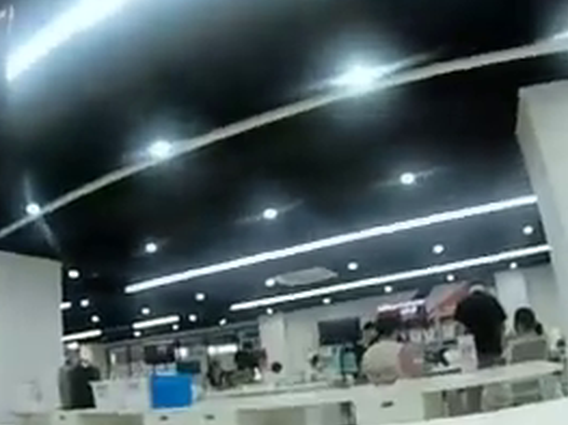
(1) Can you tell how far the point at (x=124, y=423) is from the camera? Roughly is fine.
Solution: 3.2 meters
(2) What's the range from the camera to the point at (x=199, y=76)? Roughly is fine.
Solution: 2.7 meters
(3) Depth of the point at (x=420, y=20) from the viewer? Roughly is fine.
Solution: 2.3 meters
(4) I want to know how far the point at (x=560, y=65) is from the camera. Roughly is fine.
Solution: 2.5 meters
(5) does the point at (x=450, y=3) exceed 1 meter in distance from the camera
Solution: Yes
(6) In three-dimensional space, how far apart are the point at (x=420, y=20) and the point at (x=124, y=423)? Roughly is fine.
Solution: 3.6 meters
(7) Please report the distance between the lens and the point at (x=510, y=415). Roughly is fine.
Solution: 0.9 meters
